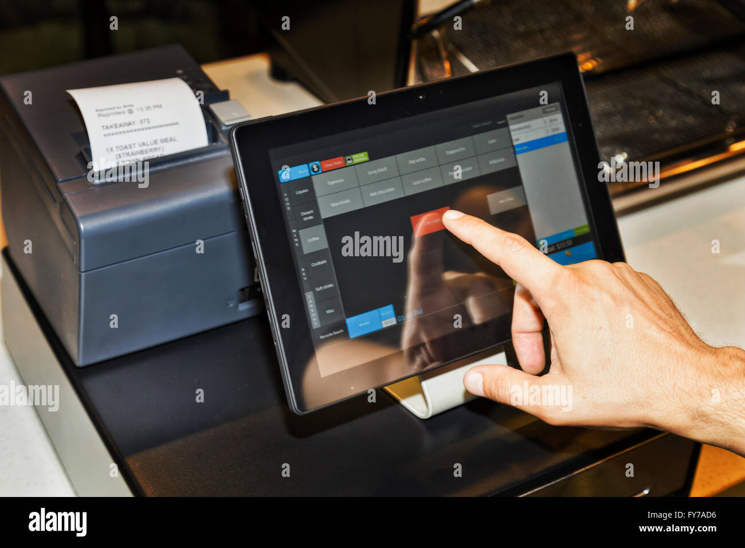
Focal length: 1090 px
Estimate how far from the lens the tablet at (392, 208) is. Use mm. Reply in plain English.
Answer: Looks like 656 mm.
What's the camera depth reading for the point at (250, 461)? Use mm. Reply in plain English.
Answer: About 675 mm.
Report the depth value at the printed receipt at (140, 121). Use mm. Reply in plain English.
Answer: Approximately 698 mm.
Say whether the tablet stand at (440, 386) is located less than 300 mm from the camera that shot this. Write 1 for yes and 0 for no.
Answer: 0
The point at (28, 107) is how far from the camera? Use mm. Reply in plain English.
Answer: Estimated at 751 mm.
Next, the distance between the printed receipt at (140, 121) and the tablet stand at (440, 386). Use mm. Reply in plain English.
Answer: Best guess: 257 mm.
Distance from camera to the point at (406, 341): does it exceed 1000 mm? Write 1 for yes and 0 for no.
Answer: 0
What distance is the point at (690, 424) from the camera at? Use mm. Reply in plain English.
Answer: It's 648 mm away.
